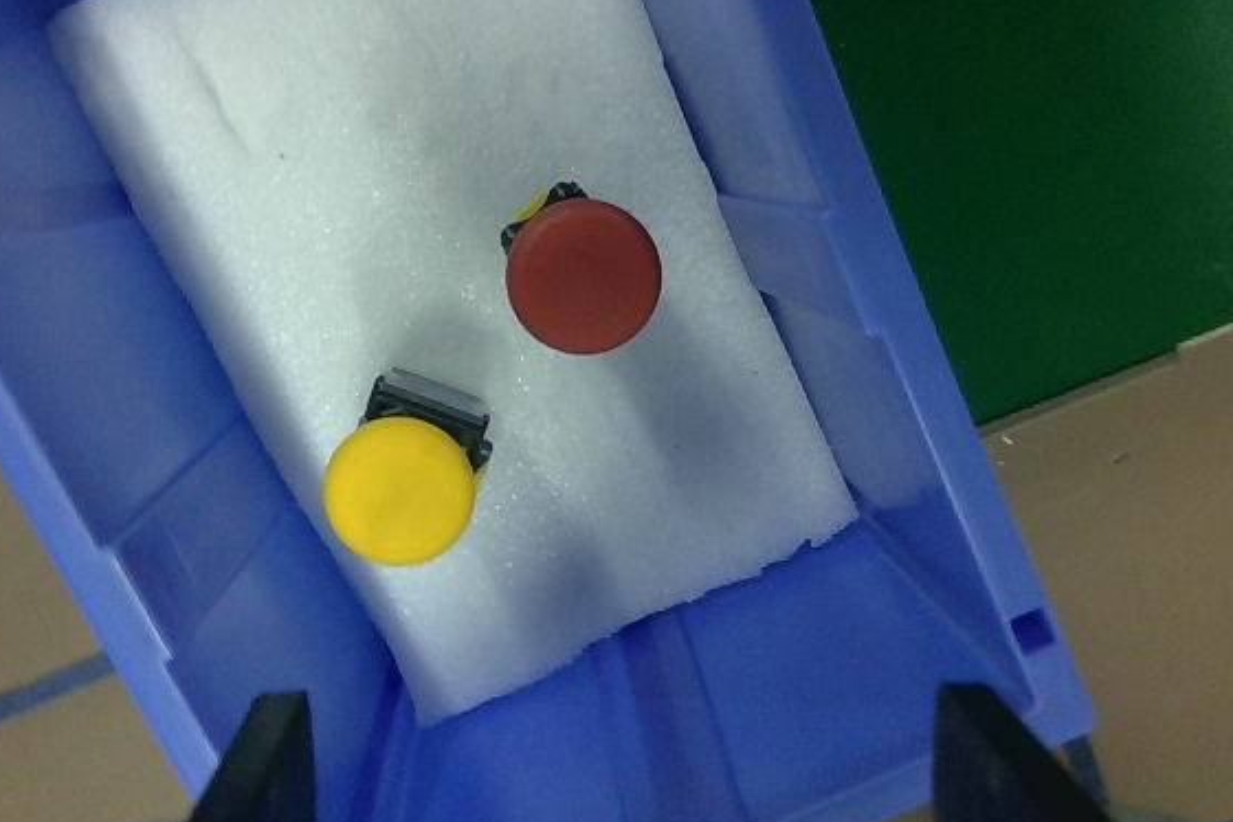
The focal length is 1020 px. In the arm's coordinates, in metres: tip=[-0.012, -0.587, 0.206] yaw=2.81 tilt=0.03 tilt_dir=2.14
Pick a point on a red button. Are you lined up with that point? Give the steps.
Red button: pixel (585, 267)
Going straight down, the gripper lands at: (567, 453)
Offset right in the image ~ 0.003 m
Offset up in the image ~ 0.065 m
Image right, in the arm's axes = (cos(yaw), sin(yaw)) = (cos(2.81), sin(2.81)) = (-0.946, 0.326)
Image up, in the arm's axes = (-sin(yaw), cos(yaw)) = (-0.326, -0.946)
Move = offset right * image right + offset up * image up = 0.003 * (-0.946, 0.326) + 0.065 * (-0.326, -0.946) = (-0.024, -0.061) m
New position = tip + move = (-0.012, -0.587) + (-0.024, -0.061) = (-0.036, -0.648) m
Distance to move = sqrt((-0.024)**2 + (-0.061)**2) = 0.066 m
Lined up (within 0.02 m)? 0.066 >= 0.02, so no
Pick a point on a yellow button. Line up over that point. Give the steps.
Yellow button: pixel (401, 484)
Going straight down, the gripper lands at: (567, 453)
Offset right in the image ~ -0.045 m
Offset up in the image ~ 0.011 m, ignoring height (the point only appears below the landing spot because of the viewpoint)
Image right, in the arm's axes = (cos(yaw), sin(yaw)) = (cos(2.81), sin(2.81)) = (-0.946, 0.326)
Image up, in the arm's axes = (-sin(yaw), cos(yaw)) = (-0.326, -0.946)
Move = offset right * image right + offset up * image up = -0.045 * (-0.946, 0.326) + 0.011 * (-0.326, -0.946) = (0.039, -0.025) m
New position = tip + move = (-0.012, -0.587) + (0.039, -0.025) = (0.027, -0.612) m
Distance to move = sqrt(0.039**2 + (-0.025)**2) = 0.046 m
Lined up before moving (within 0.02 m)? 0.046 >= 0.02, so no
